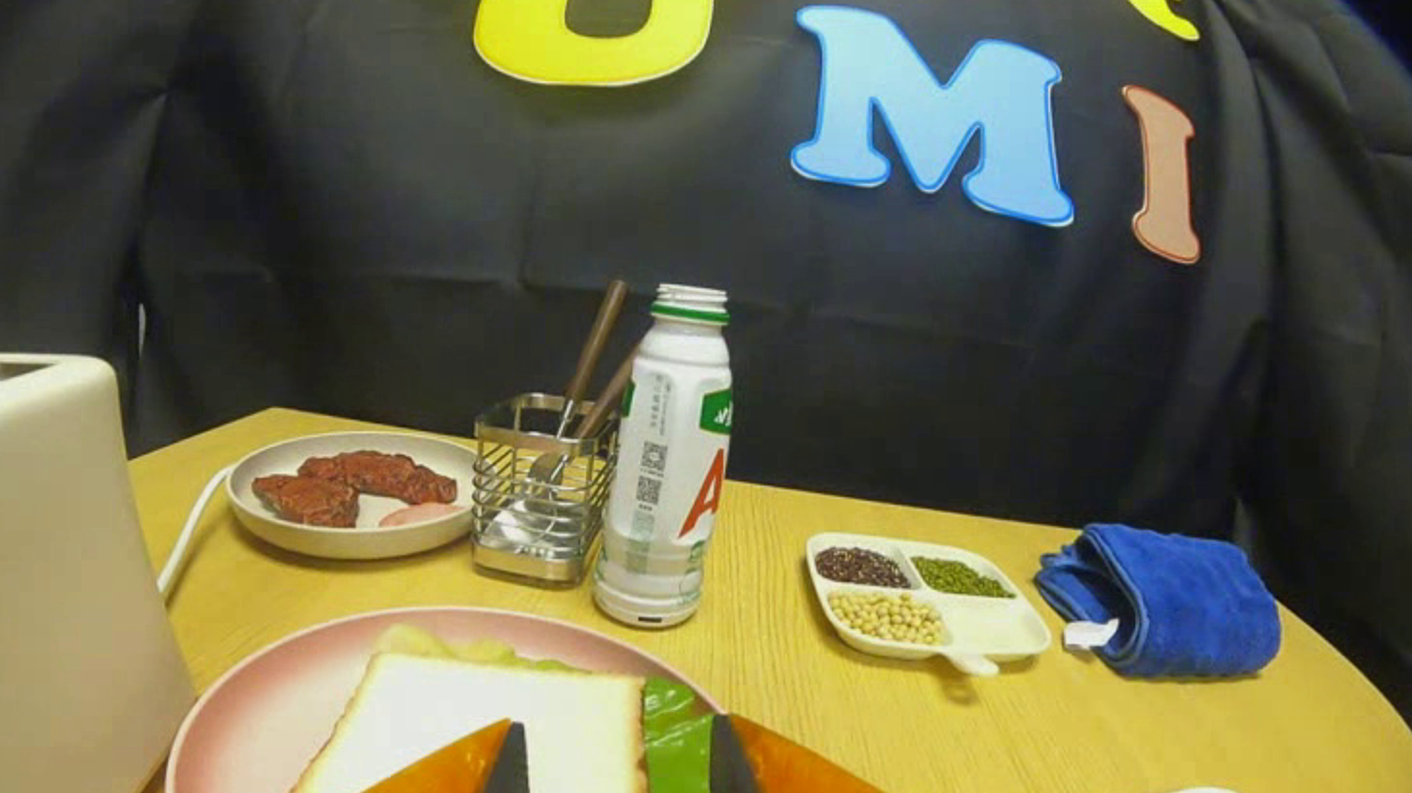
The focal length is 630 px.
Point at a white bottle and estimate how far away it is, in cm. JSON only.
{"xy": [668, 461], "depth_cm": 32.1}
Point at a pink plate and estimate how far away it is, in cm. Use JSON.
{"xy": [250, 743], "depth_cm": 18.4}
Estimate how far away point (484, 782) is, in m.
0.118
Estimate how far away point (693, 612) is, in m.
0.369
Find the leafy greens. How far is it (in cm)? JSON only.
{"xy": [681, 772], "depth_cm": 20.3}
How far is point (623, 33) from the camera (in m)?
0.554
